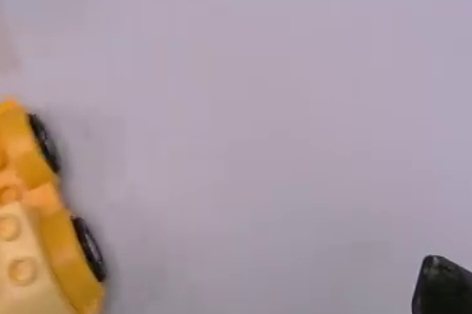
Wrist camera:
Q: With the camera turning rightward, would whatever is at the centre of the current view leave the shot earlier or later than the yellow car?
A: Later
Q: In the camera's view, which direction should the gripper travel to get farther from the yellow car, right or left?
A: Right
